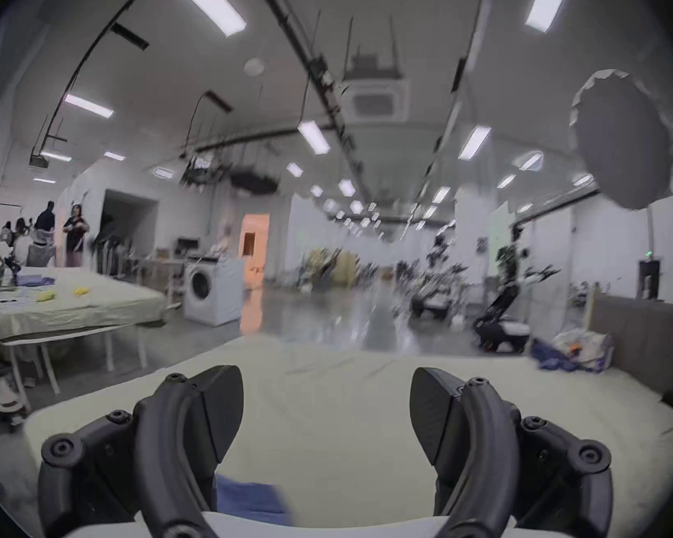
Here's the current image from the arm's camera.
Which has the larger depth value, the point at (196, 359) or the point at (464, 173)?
The point at (464, 173).
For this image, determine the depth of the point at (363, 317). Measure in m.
4.05 meters.
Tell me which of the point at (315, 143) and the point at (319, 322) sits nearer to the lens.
The point at (319, 322).
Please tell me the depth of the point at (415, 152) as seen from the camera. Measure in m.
6.90 meters.
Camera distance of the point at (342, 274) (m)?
7.47 meters.
